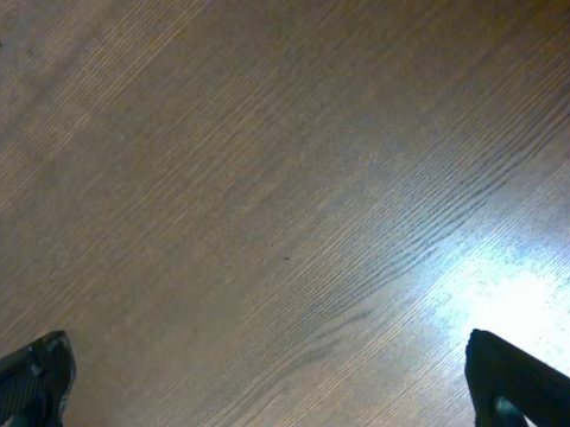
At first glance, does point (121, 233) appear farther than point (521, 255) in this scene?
No

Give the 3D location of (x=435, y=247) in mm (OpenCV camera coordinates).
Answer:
(126, 29, 333)

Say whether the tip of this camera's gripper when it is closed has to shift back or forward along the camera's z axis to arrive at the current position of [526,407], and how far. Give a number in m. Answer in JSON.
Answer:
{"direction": "back", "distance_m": 0.018}

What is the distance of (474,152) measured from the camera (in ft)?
1.085

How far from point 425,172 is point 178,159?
204 mm

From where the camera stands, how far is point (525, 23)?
32.8 cm

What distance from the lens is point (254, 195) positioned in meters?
0.316

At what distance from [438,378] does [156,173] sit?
0.977 feet

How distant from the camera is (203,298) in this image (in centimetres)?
31.7

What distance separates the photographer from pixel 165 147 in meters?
0.306

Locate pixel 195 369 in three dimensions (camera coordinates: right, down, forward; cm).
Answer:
(-7.6, 13.2, 32.1)

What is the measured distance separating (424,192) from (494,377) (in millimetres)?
258

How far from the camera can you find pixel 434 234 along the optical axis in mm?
332

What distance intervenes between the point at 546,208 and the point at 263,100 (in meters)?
0.258

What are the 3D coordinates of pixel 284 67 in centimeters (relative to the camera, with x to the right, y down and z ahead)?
(-0.1, -11.9, 31.1)

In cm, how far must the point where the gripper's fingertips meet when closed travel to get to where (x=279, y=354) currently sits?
24.7

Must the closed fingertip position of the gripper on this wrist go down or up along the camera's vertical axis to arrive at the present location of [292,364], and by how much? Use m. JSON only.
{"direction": "down", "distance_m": 0.094}

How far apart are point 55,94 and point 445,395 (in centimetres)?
41.5

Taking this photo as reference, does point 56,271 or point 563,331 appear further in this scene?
point 563,331

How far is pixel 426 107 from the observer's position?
0.324 m

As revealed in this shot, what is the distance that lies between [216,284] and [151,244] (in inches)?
2.47

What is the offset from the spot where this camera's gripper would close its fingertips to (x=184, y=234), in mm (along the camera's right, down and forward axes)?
(-76, -17, 218)

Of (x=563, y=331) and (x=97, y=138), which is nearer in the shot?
(x=97, y=138)

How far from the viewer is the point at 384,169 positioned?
324mm

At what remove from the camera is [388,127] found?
0.322 m
